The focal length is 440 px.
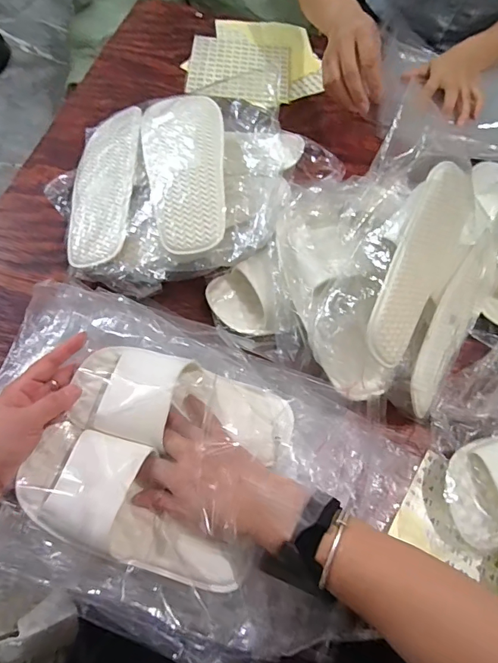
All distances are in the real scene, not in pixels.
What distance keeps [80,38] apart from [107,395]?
149.6 cm

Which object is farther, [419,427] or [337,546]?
[419,427]

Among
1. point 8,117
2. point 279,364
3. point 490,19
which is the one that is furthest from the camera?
point 8,117

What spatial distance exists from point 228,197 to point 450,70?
0.548 metres

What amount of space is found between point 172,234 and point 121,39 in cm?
52.5

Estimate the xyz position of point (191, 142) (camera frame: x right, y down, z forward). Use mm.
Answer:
(-67, -220, 519)

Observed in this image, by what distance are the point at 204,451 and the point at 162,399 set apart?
62 millimetres

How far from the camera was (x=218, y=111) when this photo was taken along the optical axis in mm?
542

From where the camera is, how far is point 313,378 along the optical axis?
461 millimetres

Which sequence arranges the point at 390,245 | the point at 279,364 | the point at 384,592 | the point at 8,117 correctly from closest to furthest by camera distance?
the point at 384,592 → the point at 390,245 → the point at 279,364 → the point at 8,117

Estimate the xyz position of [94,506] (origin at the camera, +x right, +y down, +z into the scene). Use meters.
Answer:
(-0.130, 0.148, 0.366)

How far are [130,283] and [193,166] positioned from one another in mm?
154

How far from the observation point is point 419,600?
0.962 feet

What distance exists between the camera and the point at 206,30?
84.3cm

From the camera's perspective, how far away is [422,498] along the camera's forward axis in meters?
0.460

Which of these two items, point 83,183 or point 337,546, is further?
point 83,183

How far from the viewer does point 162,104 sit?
565 mm

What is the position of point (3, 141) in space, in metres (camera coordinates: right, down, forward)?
(-0.908, -0.704, 1.630)

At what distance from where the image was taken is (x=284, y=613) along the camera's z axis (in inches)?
15.40

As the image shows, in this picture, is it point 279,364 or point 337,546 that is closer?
point 337,546

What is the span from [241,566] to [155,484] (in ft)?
0.353

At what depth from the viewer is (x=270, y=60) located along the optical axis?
798mm

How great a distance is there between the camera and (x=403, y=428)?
49.4 cm
